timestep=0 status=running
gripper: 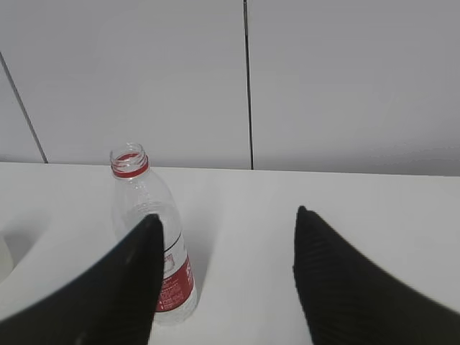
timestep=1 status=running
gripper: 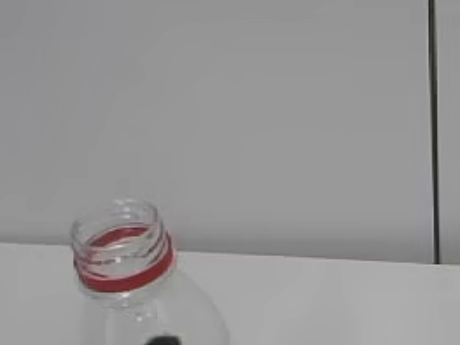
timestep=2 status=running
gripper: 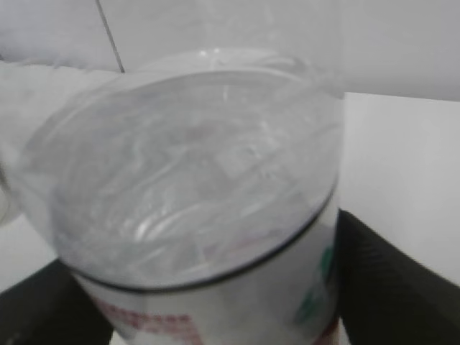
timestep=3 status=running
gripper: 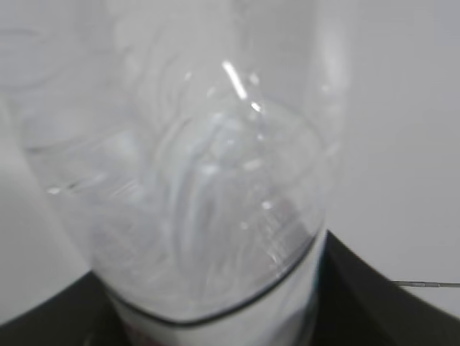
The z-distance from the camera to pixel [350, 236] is 31.7 centimetres.
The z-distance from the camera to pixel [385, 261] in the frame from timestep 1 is 61.9 centimetres.
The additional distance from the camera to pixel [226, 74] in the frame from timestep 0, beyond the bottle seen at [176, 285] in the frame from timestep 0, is 17.7 centimetres.
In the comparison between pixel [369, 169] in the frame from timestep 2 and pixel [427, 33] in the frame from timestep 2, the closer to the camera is pixel [369, 169] in the frame from timestep 2.
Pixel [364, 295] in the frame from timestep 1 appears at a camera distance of 57.4 centimetres.
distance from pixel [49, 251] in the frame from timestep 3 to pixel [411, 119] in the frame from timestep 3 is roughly 30.5 centimetres
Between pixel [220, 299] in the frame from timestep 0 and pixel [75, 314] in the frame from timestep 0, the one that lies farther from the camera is pixel [220, 299] in the frame from timestep 0.
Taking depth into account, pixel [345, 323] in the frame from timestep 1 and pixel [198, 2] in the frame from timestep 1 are 22.5 centimetres apart.
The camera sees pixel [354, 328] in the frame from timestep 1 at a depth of 54.8 centimetres.
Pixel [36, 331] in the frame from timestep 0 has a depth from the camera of 6.3 centimetres.
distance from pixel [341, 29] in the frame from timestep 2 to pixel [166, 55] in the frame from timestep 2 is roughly 21.1 centimetres
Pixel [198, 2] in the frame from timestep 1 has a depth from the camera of 55.2 centimetres.
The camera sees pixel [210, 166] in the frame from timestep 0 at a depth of 66.2 centimetres.
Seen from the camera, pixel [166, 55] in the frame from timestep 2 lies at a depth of 42.9 centimetres.
